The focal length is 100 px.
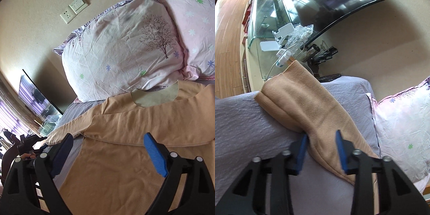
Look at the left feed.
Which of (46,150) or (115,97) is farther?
(46,150)

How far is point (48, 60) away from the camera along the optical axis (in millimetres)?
655

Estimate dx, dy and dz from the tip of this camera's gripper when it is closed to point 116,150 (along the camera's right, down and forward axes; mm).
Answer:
(20, 74, 118)

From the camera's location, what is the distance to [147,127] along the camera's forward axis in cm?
24.4

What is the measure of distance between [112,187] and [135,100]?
27.7 centimetres

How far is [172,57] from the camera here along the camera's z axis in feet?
0.788

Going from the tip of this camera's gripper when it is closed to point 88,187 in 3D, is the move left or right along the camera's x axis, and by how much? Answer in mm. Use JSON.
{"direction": "left", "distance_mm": 53}

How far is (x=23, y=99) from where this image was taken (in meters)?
2.107

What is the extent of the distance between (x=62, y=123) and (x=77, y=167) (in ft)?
1.101

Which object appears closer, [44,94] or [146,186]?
[146,186]

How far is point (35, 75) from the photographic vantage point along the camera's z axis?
0.868 meters

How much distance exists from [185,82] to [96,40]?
319 mm

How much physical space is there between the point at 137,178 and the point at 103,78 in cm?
32.9

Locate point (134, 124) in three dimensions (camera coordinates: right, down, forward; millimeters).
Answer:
(77, 49, 276)

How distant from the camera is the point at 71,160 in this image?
0.996 feet

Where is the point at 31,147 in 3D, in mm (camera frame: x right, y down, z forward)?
(-359, 190, 354)

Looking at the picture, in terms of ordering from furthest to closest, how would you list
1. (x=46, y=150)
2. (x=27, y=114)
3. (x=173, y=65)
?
(x=27, y=114) > (x=46, y=150) > (x=173, y=65)

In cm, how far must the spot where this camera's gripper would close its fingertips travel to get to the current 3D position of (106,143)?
16.6

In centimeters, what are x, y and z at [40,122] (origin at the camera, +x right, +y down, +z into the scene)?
(-157.6, 34.2, 200.0)

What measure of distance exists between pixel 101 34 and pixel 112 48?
0.215 feet

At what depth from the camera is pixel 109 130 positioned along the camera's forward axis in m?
0.309

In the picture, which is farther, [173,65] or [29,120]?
[29,120]

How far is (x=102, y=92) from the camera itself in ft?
1.356

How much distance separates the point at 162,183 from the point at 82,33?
0.527 meters

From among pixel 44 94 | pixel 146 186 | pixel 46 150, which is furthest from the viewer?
pixel 44 94

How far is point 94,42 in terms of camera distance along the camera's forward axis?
11.63 inches

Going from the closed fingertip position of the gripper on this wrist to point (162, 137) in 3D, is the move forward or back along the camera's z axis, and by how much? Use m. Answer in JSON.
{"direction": "forward", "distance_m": 0.073}
